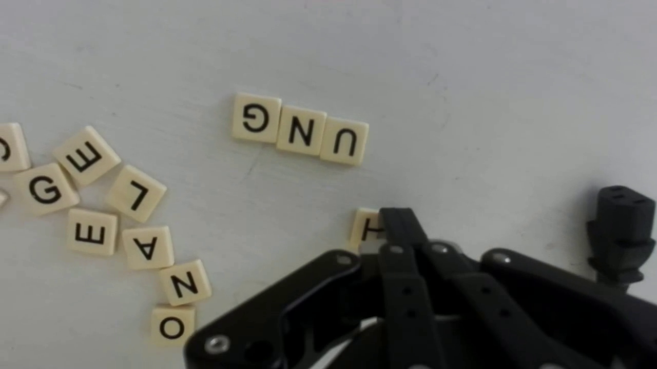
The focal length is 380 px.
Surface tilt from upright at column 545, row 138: 90 degrees
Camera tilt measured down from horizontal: 75 degrees
